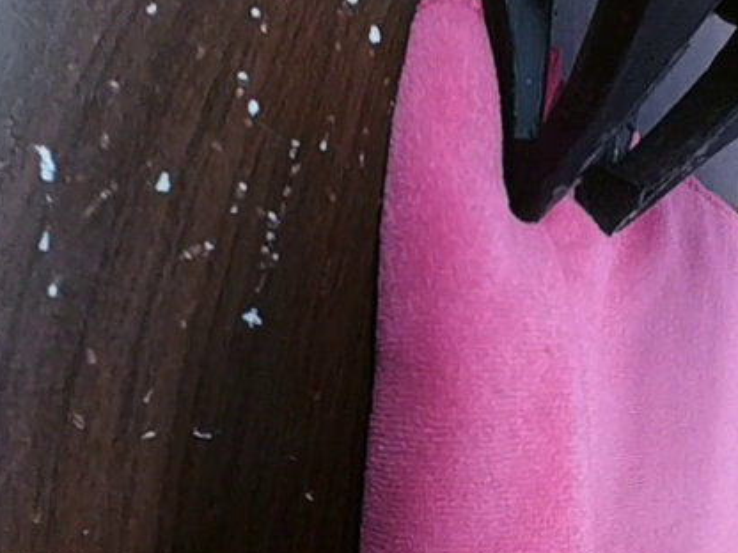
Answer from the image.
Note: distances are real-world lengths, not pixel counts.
Input: need distance the spot at (55,41) to the spot at (582,245)
Output: 12.0 cm
Input: need distance the spot at (524,55) to the spot at (655,516)
Output: 13.2 cm
Input: need distance the spot at (510,392) to the spot at (265,348)
Output: 4.5 cm
Input: Which object lies further away from the lens, the spot at (428,57) or the spot at (655,516)?
Output: The spot at (655,516)
